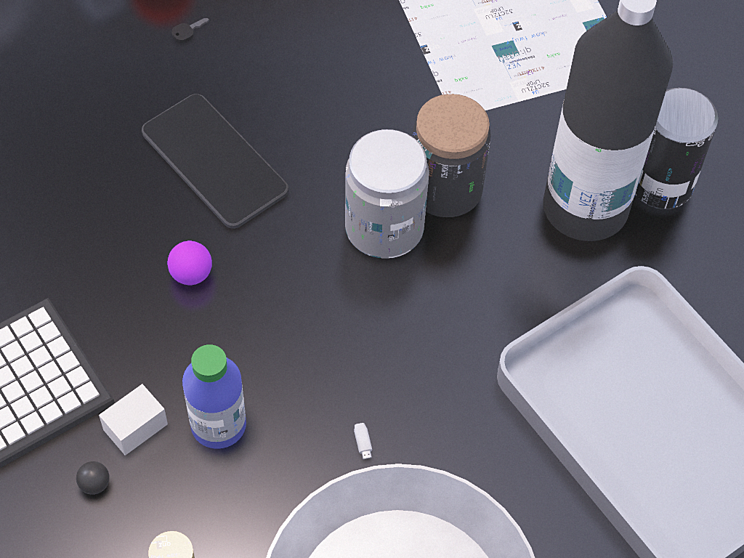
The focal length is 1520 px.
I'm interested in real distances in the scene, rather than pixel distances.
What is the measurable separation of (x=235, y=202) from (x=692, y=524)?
1.787 ft

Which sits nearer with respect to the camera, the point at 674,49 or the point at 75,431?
the point at 75,431

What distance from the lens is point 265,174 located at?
1548 millimetres

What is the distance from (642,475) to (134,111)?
2.114 feet

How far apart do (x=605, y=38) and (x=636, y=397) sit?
34.4cm

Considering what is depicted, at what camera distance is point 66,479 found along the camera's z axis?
1380mm

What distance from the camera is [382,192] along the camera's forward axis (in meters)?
1.409

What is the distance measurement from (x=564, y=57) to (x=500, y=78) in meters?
0.077

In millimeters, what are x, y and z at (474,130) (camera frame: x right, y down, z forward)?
(97, -142, 1449)

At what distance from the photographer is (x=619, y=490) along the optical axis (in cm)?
138.2

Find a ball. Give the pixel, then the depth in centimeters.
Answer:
(189, 263), 145.5 centimeters

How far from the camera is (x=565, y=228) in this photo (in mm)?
1519

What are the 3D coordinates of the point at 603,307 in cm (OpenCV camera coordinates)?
(22.6, 2.8, 148.1)

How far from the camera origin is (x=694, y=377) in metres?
1.444

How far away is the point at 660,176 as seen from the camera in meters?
1.497

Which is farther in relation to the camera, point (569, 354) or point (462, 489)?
point (569, 354)

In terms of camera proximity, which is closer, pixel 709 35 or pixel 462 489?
pixel 462 489

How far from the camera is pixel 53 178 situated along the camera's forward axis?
5.084 feet
